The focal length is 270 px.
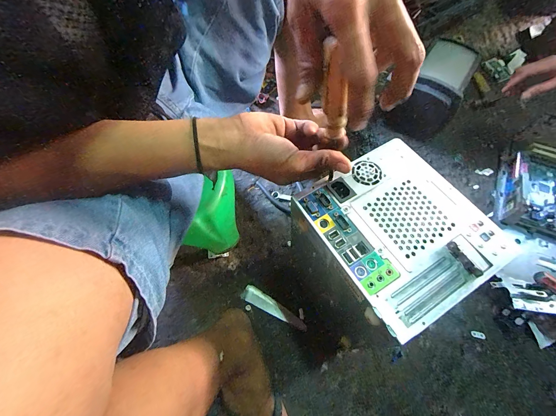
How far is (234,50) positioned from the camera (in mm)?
410

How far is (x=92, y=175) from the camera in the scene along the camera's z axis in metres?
0.256

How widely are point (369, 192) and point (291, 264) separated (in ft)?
0.982

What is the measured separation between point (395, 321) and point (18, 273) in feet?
0.981

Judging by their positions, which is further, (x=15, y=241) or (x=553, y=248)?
(x=553, y=248)

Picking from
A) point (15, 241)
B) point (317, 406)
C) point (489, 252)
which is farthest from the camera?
point (317, 406)

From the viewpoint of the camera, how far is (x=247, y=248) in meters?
0.603

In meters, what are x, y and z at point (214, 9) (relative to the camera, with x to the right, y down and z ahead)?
(-0.089, -0.279, 0.380)

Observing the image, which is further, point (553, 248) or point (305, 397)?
point (553, 248)

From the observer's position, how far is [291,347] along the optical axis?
0.518m

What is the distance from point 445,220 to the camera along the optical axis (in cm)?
31.5

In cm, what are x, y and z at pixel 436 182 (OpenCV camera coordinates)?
(19.9, -3.2, 34.0)

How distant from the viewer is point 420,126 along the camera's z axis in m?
0.685

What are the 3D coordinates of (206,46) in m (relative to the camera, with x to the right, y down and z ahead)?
(-0.105, -0.237, 0.396)

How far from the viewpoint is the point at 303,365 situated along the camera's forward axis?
50.6 cm

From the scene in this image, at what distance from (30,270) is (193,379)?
16.8 cm

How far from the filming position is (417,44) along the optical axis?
0.639ft

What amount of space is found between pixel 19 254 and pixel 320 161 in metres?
0.256

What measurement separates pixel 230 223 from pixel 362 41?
0.414 meters

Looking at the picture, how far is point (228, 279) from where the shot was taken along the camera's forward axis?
1.903 feet

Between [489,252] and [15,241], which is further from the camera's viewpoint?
[489,252]

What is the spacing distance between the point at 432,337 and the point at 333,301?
0.647 feet

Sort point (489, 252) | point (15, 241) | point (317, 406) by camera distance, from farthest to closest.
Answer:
point (317, 406) > point (489, 252) > point (15, 241)
